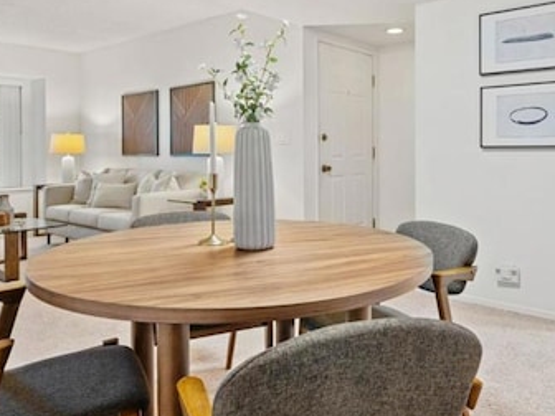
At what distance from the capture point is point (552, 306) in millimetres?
3034

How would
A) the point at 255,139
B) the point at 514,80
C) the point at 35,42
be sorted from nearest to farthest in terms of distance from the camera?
the point at 255,139 < the point at 514,80 < the point at 35,42

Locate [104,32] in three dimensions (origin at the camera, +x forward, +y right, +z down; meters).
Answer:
(5.93, -2.03, -2.10)

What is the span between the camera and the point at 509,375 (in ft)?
7.62

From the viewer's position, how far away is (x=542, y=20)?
286 cm

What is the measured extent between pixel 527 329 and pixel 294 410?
8.52ft

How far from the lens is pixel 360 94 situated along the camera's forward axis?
5081 mm

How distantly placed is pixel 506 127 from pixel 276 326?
6.69 ft

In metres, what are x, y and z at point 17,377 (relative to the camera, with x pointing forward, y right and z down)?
(1.42, -0.67, 0.43)

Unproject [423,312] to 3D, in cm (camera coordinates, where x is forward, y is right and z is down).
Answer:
(323, 95, 67)

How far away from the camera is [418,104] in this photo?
350 centimetres

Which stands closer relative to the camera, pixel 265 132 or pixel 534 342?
pixel 265 132

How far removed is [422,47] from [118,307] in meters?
3.08

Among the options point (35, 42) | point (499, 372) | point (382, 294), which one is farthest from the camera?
point (35, 42)

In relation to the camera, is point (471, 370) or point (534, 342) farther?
point (534, 342)

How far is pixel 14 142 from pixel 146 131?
2.00 meters

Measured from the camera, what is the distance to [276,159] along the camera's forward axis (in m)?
4.82

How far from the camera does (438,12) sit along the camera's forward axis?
3.35 metres

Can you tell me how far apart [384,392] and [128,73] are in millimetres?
6348

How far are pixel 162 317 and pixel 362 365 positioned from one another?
0.45m

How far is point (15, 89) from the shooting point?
22.4ft

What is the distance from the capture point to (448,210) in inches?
136

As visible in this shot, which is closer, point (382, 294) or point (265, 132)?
point (382, 294)
